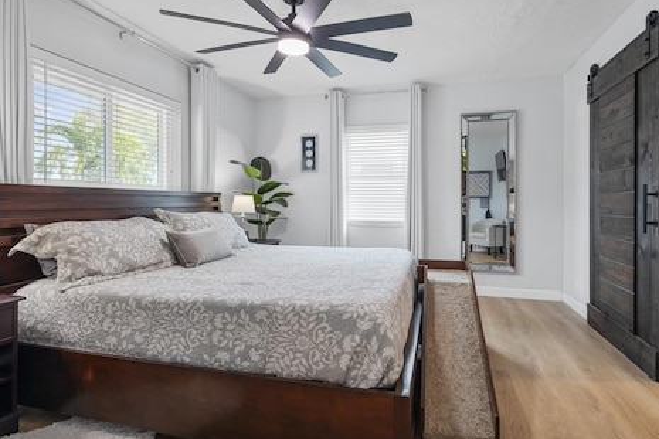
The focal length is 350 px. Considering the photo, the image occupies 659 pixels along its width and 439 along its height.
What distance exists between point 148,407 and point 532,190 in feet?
14.3

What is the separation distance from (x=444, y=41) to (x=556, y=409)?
10.1ft

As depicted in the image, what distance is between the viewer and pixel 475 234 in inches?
176

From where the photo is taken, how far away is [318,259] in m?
2.81

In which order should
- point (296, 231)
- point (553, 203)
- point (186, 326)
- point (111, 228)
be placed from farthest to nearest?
point (296, 231), point (553, 203), point (111, 228), point (186, 326)

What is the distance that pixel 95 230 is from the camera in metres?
2.35

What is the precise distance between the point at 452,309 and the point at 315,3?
2.24m

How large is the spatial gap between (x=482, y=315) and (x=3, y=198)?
4009 mm

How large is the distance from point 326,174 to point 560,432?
3872mm

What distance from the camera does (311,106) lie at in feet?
16.5

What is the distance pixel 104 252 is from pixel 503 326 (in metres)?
3.32

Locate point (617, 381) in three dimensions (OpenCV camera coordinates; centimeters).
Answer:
(193, 108, 230)

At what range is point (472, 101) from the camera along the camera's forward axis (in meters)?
4.40

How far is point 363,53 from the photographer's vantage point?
2.51 metres

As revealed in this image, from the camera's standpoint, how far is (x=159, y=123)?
3711mm

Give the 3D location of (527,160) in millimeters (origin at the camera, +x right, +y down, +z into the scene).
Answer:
(2489, -744, 4234)

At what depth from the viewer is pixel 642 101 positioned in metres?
2.42

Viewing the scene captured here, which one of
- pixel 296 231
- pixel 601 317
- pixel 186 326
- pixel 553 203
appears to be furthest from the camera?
pixel 296 231

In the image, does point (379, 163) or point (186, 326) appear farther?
point (379, 163)

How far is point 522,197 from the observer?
4.28 metres

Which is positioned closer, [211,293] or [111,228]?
[211,293]

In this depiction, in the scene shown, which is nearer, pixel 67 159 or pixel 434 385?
pixel 434 385

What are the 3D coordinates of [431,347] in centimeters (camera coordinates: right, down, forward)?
(64, 79, 220)
